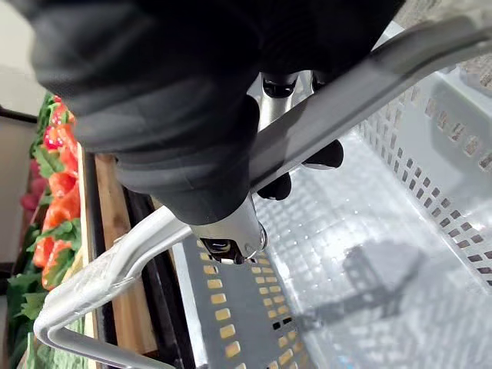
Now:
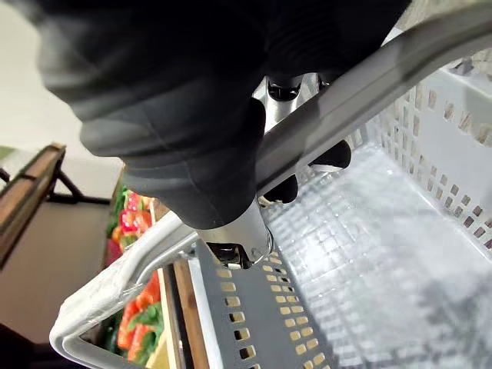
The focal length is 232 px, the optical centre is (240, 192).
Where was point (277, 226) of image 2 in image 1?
hidden
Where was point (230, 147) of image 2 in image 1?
on the gripper
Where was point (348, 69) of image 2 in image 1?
on the gripper
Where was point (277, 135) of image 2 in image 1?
on the gripper
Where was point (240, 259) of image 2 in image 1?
on the gripper
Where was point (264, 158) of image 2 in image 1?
moved
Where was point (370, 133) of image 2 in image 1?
hidden
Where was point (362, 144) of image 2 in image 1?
hidden
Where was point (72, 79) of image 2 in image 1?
on the gripper
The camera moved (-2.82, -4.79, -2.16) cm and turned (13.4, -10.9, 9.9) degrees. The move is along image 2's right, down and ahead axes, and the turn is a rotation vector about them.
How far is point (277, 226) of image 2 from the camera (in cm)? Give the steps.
Same point in image 1: hidden, so can't triangulate
Depth by eye ≈ 38.6 cm
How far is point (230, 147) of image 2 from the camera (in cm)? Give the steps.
Same point in image 1: it moves with the camera, so can't triangulate
Depth by eye ≈ 6.1 cm
